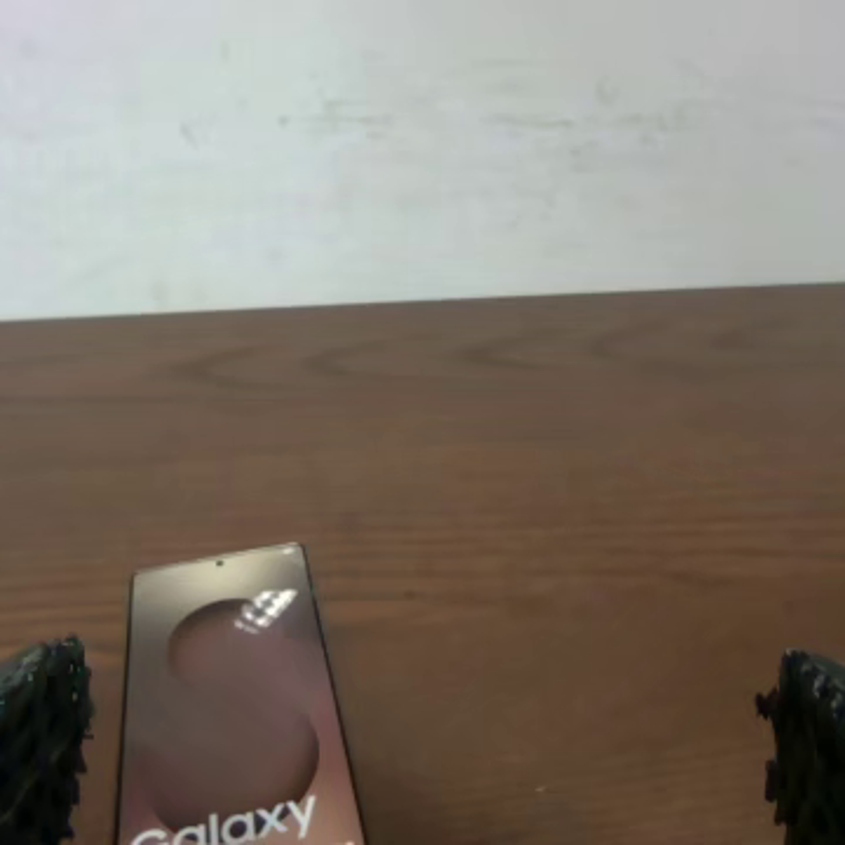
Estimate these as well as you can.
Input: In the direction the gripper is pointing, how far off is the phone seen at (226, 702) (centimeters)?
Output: 13.7 cm forward.
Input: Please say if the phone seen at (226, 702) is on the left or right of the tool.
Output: Going by the photo, left.
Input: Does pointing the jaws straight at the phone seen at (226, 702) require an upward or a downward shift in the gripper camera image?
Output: Move down in the image.
